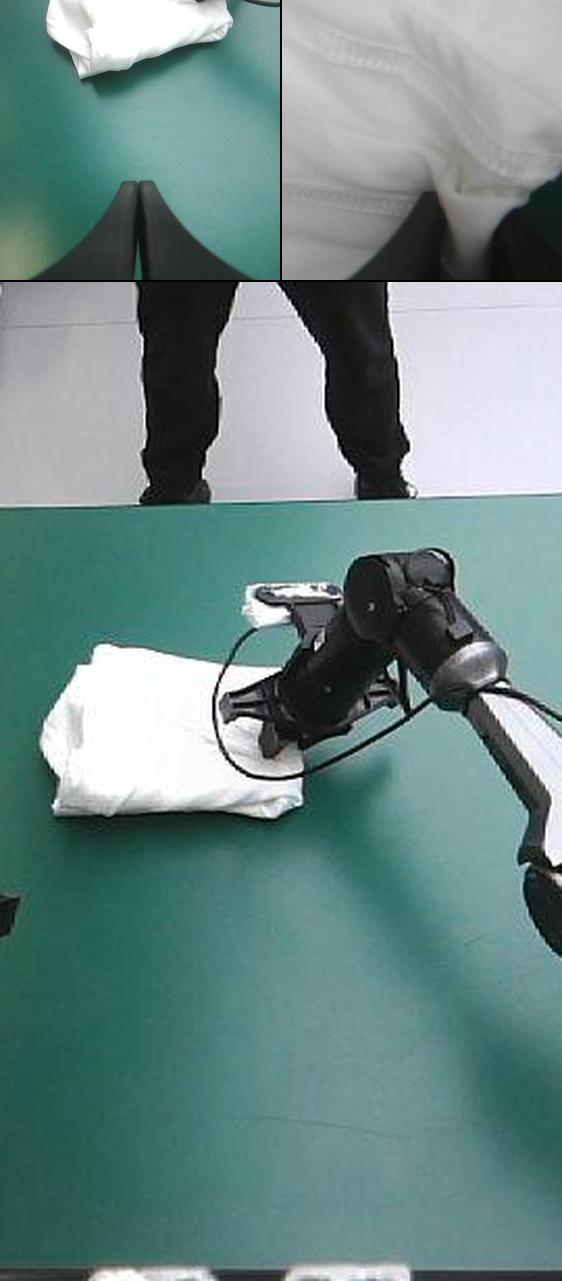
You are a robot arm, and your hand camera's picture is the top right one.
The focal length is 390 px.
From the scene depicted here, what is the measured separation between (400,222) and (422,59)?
52 mm

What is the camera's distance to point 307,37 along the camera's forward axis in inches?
5.13

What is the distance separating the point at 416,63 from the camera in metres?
0.120

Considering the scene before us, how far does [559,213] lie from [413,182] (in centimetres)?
4.6

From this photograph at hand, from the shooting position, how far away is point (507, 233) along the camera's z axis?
3.65 inches

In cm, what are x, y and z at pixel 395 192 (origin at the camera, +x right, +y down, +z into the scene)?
(-0.8, 1.7, 12.5)

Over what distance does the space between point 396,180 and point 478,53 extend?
0.046 m

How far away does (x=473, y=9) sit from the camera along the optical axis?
11.4 cm

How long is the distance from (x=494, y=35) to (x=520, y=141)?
33mm

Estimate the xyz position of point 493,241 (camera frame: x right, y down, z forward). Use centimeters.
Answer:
(1.8, 2.6, 9.9)

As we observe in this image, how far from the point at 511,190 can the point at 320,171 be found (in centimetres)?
6.3

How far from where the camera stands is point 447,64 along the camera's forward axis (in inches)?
4.52

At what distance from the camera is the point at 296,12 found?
0.131 meters

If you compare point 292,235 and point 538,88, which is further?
point 292,235

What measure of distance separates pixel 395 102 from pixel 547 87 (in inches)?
1.83

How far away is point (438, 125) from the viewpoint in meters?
0.117

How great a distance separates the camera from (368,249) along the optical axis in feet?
0.437

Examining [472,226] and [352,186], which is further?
[352,186]

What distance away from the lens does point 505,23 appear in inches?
4.37

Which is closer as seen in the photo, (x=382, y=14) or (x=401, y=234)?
(x=401, y=234)

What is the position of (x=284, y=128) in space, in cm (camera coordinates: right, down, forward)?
(-4.5, -0.4, 13.3)
